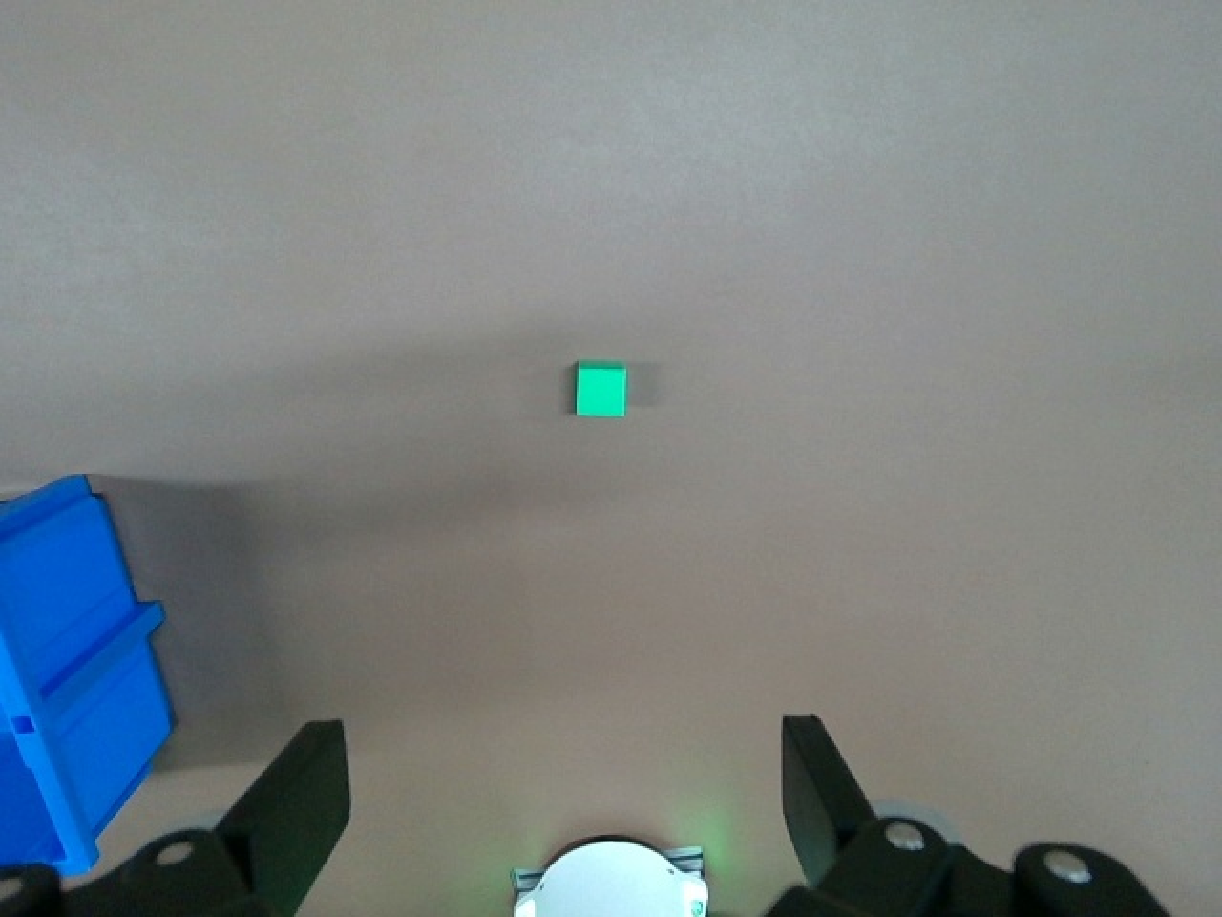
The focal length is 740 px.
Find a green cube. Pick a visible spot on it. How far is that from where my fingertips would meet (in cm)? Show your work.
Where the fingertips would meet: pixel (567, 730), depth ≈ 16.4 cm
Green cube: pixel (600, 381), depth ≈ 53.7 cm
Forward = object depth - fingertip depth = 53.7 - 16.4 = 37.3 cm
Right of the fingertips ≈ 0.0 cm
Down from the fingertips ≈ -11.8 cm
Distance = √(forward² + right² + down²) = √(37.3² + 0.0² + (-11.8)²) = 39.1 cm
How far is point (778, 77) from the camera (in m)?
0.50
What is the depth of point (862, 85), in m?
0.50
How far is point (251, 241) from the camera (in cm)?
52.7
